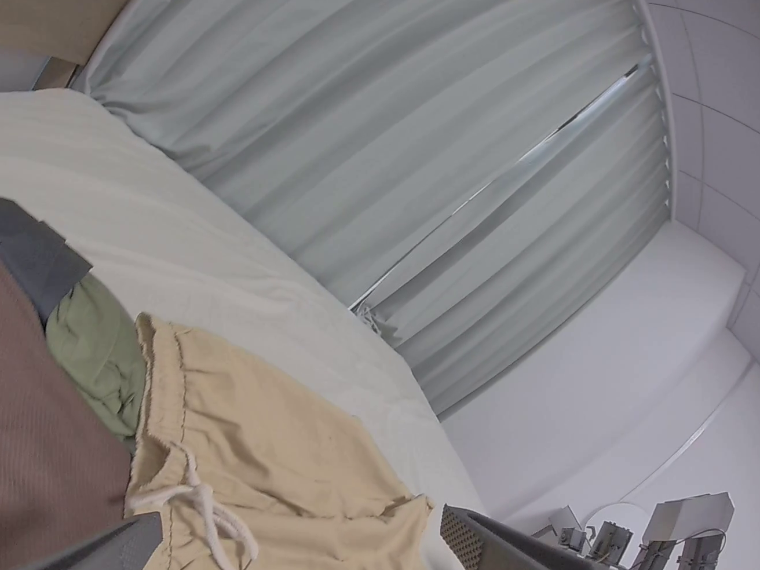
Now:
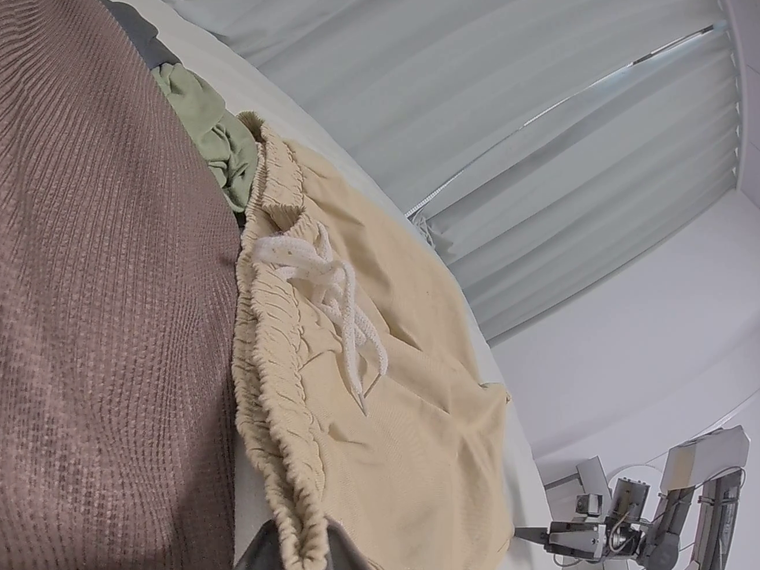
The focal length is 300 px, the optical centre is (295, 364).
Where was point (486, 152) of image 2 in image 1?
[420, 242]
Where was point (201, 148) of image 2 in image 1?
[94, 389]
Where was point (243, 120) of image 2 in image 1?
[140, 328]
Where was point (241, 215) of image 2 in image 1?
[132, 439]
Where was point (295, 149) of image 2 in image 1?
[186, 348]
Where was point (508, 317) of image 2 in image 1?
[460, 388]
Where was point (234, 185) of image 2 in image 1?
[125, 411]
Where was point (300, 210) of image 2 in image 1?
[173, 441]
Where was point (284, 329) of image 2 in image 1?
[153, 557]
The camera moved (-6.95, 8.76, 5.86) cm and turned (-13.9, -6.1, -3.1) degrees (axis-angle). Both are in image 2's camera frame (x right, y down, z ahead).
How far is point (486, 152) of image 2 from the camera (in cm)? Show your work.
Same point in image 1: (420, 242)
Lens distortion: too large to triangulate
Depth ~ 94.2 cm
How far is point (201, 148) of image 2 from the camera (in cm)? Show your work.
Same point in image 1: (94, 389)
Lens distortion: too large to triangulate
Depth ~ 14.6 cm
